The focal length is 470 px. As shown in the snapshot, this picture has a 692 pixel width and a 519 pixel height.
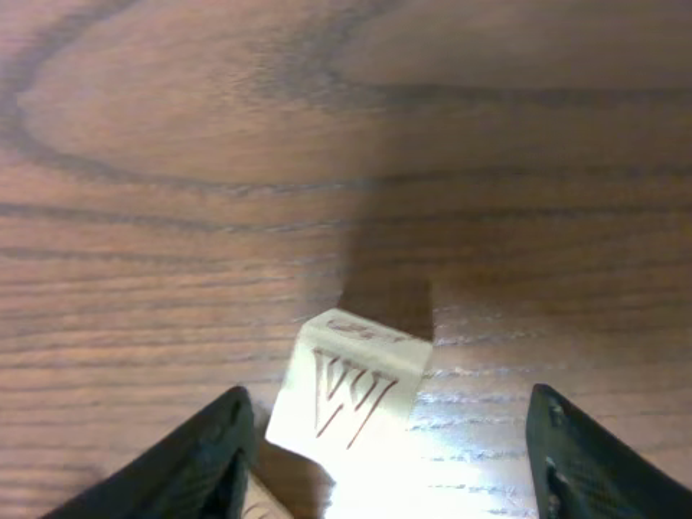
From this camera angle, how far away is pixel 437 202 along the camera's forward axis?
5.20 inches

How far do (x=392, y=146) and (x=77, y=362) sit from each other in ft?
0.413

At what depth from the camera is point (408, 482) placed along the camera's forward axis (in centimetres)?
13.6

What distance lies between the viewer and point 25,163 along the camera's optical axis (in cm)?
16.5

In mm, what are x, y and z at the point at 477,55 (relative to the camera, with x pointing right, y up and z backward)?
(37, 57, -128)

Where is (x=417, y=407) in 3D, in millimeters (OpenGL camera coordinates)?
(21, -43, -135)

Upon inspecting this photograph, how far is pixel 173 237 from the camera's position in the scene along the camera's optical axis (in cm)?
15.3

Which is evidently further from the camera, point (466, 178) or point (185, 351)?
point (185, 351)

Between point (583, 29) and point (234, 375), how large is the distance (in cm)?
14.2

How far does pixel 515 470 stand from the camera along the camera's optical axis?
0.129 meters

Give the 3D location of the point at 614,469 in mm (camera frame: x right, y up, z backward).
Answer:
(35, -28, -59)

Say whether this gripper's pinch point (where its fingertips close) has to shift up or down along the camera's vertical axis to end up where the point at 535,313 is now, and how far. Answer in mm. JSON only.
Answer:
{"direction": "up", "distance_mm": 19}

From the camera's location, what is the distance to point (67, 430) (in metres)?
0.164

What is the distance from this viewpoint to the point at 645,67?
11.8cm

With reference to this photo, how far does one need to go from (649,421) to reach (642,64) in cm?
9.6

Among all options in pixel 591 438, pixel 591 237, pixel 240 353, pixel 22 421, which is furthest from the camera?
pixel 22 421

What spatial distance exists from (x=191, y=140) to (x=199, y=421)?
97 mm

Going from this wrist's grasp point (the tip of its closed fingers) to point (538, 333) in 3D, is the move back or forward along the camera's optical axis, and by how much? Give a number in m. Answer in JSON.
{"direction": "forward", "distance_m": 0.031}

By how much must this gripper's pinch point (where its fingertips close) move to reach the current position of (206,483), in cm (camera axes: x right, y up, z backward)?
(-2.8, 0.0, 2.2)

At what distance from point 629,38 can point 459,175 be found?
0.188ft

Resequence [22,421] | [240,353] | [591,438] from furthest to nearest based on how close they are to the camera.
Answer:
[22,421] > [240,353] > [591,438]

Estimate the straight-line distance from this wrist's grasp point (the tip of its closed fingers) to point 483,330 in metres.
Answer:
0.049

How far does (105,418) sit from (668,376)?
172 millimetres

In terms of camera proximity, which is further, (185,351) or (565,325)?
(185,351)

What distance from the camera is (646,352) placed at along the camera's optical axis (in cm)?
11.9

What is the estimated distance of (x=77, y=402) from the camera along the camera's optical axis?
0.534 feet
